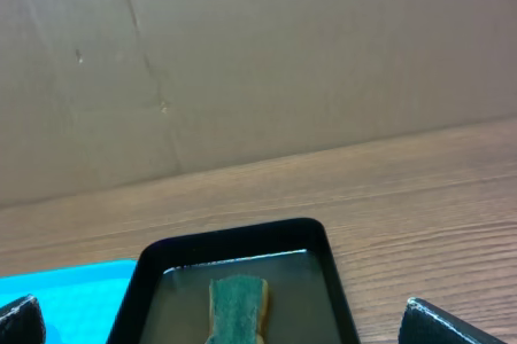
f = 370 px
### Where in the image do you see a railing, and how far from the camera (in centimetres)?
The camera can't see the railing from here.

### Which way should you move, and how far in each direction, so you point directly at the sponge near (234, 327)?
Move 1.1 centimetres to the right and 15.1 centimetres down.

